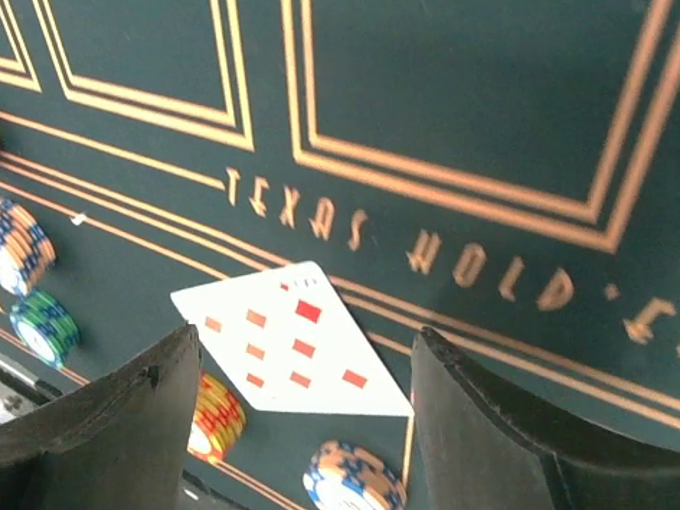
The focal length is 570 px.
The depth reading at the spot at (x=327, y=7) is 119 mm.
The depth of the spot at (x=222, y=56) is 141 mm.
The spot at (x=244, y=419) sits 256 mm from the camera.
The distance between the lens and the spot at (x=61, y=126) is 197 mm.
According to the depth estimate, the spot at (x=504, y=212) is 126 mm from the camera.
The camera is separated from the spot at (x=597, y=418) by 147 mm.
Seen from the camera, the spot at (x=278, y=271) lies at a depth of 180 mm.
